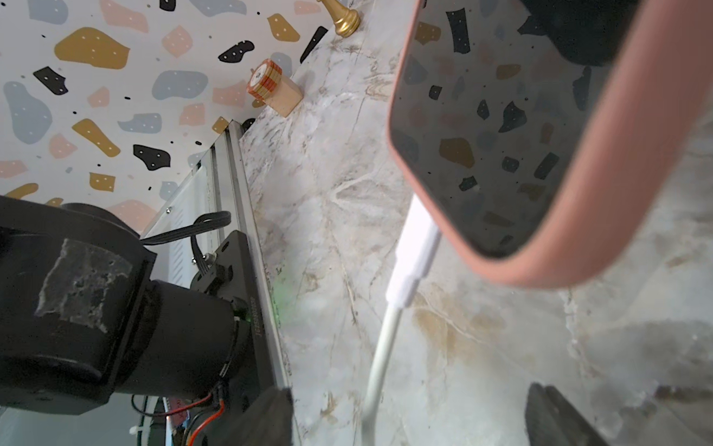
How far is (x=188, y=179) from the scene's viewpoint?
0.53m

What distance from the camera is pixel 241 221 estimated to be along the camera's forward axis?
1.219 feet

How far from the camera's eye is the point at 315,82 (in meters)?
0.39

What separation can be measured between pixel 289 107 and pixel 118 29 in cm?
20.5

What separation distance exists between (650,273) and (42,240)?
271mm

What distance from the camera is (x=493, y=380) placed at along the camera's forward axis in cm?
15.1

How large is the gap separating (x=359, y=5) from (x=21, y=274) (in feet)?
1.17

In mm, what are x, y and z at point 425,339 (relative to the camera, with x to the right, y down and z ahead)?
(35, 54, 182)

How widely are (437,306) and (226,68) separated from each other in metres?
0.42

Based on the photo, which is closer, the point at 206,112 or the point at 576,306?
the point at 576,306

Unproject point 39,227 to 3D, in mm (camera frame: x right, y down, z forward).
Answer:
(-151, 1, 204)

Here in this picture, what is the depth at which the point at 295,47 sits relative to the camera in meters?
0.48

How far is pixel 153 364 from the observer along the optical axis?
0.780 feet

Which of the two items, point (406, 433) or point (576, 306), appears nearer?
point (576, 306)

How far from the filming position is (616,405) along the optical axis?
118mm

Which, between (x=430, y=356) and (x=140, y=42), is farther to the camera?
(x=140, y=42)

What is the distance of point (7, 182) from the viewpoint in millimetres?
487
